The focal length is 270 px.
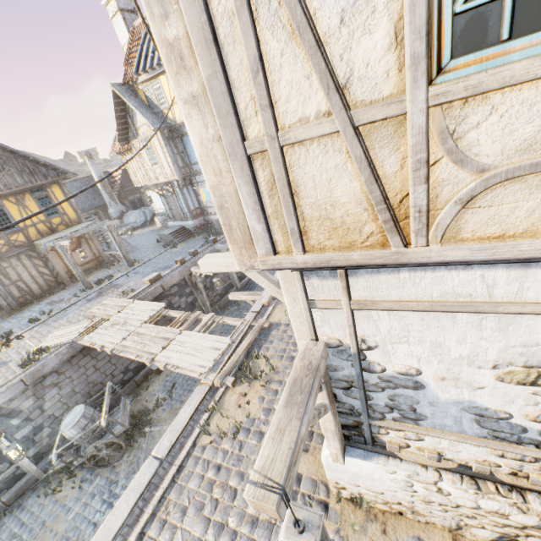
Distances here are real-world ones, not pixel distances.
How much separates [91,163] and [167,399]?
26.6m

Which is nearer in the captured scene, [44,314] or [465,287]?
[465,287]

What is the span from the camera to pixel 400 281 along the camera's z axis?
2324 mm

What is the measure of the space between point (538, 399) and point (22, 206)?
21.7 metres

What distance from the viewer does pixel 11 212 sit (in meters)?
15.2

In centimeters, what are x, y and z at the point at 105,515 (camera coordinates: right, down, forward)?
(-482, 714, 789)

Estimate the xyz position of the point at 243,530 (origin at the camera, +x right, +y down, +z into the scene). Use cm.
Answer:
(-40, 394, 410)

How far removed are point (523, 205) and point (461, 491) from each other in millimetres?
3381

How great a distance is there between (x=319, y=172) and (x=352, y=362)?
83.4 inches

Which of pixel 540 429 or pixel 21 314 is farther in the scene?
pixel 21 314

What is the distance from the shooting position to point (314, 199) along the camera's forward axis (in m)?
2.04

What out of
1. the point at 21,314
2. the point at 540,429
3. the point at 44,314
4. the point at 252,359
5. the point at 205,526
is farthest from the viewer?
the point at 21,314

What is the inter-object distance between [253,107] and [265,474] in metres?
2.58

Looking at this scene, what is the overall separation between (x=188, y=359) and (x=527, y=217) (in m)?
7.53

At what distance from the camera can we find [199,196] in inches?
766

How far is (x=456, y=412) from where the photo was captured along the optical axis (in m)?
2.84

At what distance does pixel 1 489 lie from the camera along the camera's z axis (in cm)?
883

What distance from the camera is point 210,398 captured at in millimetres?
6414

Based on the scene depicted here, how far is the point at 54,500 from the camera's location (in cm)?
865

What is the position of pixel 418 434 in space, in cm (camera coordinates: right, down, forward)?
(176, 196, 323)

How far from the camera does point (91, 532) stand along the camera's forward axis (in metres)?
7.58

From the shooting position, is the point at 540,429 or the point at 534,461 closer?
the point at 540,429

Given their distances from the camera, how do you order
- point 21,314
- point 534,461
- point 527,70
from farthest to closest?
point 21,314
point 534,461
point 527,70
